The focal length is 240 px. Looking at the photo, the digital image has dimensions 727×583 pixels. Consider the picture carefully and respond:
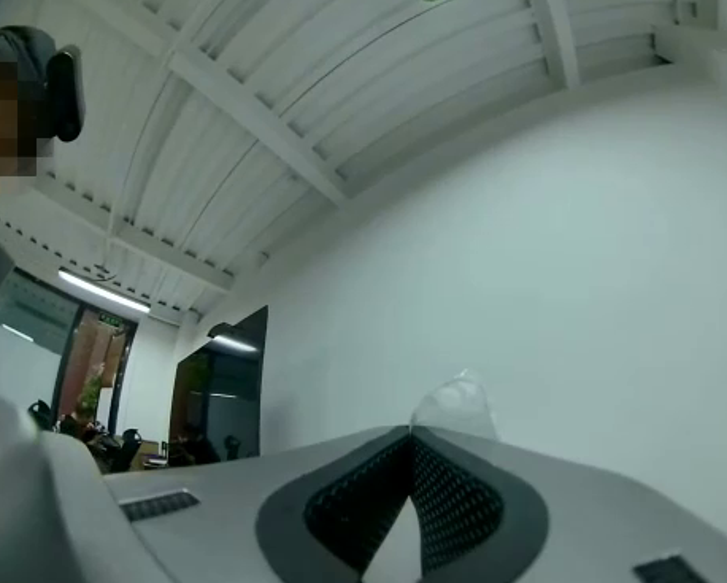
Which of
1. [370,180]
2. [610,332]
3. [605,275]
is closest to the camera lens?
[610,332]

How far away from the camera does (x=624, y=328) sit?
1.407 ft

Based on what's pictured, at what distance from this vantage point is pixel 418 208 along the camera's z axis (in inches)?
47.01

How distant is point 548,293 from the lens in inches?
24.67

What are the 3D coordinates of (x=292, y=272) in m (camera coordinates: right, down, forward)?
(-0.529, -0.143, 1.802)

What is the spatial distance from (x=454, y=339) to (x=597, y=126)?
3.997 ft

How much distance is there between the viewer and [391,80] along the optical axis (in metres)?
1.117

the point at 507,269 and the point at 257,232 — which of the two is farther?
the point at 257,232

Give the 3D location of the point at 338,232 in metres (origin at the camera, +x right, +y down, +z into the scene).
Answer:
(-0.168, -0.391, 1.598)

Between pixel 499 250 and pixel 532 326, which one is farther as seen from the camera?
pixel 499 250

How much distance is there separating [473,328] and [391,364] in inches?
14.19

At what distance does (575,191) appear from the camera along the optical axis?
66.6cm

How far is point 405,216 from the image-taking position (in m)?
1.232

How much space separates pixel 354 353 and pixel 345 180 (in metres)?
1.259

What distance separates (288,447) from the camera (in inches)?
44.93

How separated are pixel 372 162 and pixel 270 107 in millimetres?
742

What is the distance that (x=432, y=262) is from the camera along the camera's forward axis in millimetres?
994

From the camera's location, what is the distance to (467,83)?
1.075 metres

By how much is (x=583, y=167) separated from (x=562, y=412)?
94.9 centimetres

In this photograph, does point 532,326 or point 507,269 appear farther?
point 507,269

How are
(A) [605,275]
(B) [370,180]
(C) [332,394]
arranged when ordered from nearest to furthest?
(A) [605,275] < (C) [332,394] < (B) [370,180]

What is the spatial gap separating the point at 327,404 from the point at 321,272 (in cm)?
80.1

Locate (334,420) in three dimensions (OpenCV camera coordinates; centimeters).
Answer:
(-14.7, 57.6, 101.0)
